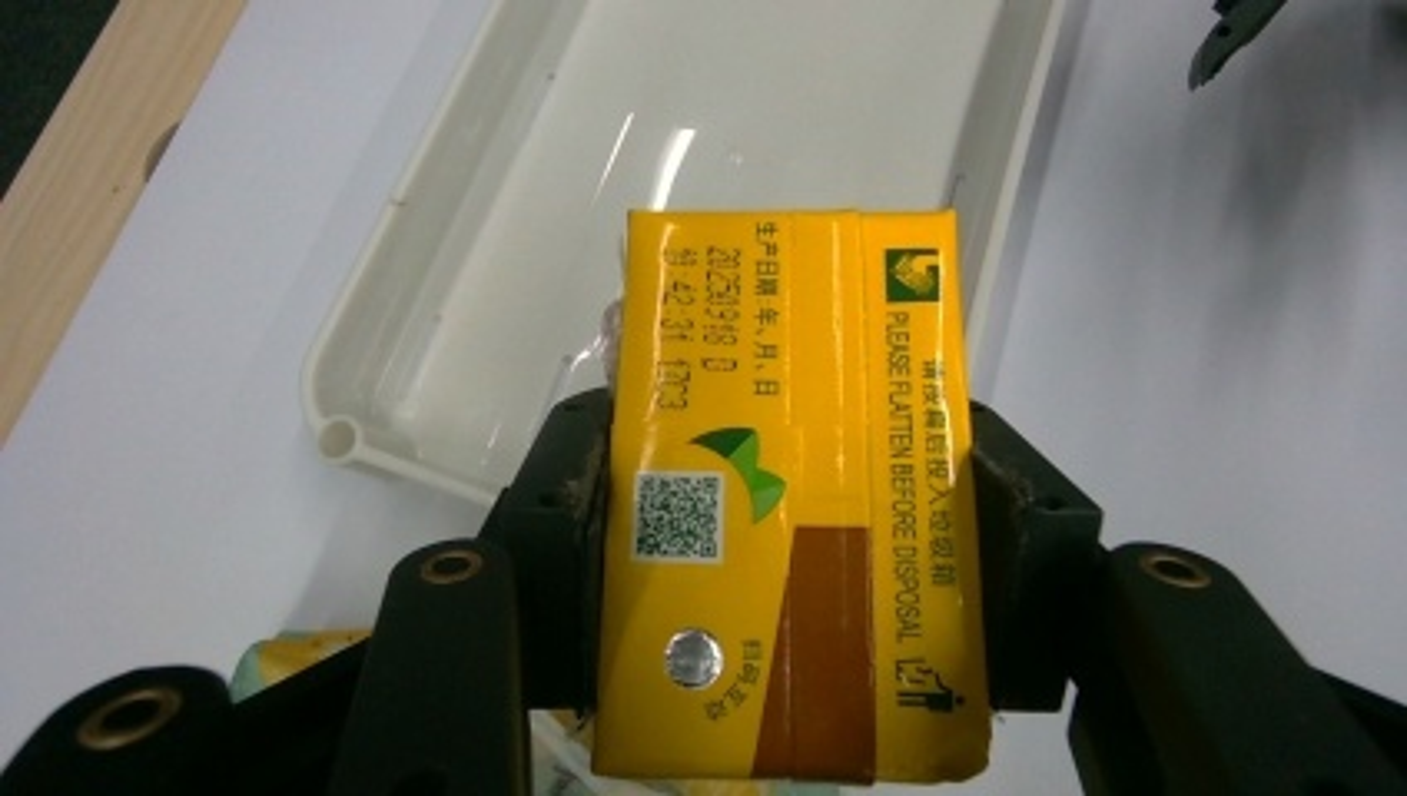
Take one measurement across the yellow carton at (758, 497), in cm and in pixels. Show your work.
Actual span ≈ 4.1 cm
Edges: (612, 497), (970, 497)
Apparent span = 970 - 612 = 358 px
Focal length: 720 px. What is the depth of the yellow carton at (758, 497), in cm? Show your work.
Distance = focal length * actual span / apparent span = 720 * 4.1 / 358 = 8.2 cm
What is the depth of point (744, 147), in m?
0.290
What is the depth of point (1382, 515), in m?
0.237
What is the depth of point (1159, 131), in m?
0.279
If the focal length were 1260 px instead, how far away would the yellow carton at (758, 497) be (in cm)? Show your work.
Distance = focal length * actual span / apparent span = 1260 * 4.1 / 358 = 14.4 cm
